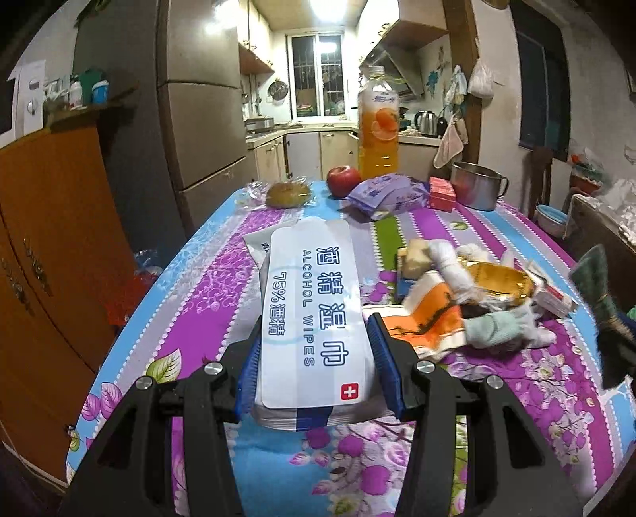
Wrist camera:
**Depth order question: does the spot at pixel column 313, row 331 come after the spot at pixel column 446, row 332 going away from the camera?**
No.

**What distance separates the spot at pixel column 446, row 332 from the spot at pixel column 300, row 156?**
approx 294.8cm

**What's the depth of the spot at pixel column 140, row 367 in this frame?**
The spot at pixel column 140, row 367 sits about 18.6cm away.

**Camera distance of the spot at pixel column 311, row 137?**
Roughly 265.7cm.

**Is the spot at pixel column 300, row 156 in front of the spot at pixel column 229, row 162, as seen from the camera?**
No.

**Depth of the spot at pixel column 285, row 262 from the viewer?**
11.6cm.

